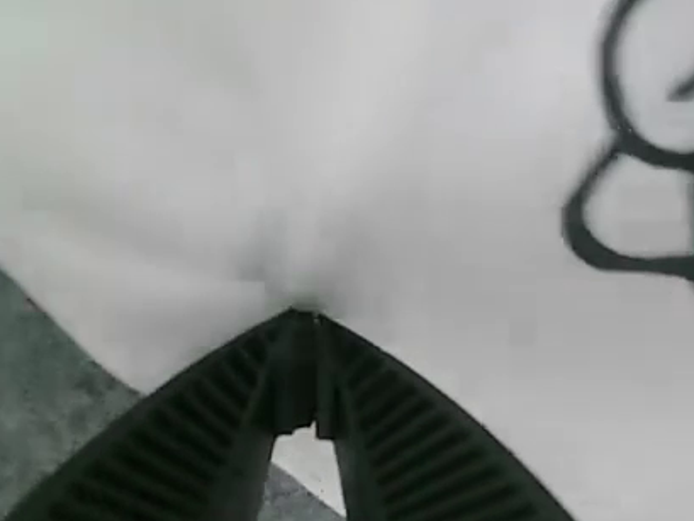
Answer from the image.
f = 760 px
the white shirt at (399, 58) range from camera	106 millimeters
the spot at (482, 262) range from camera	124 millimeters
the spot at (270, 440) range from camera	116 millimeters
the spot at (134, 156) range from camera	116 millimeters
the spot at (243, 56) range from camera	107 millimeters
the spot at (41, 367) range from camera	138 millimeters
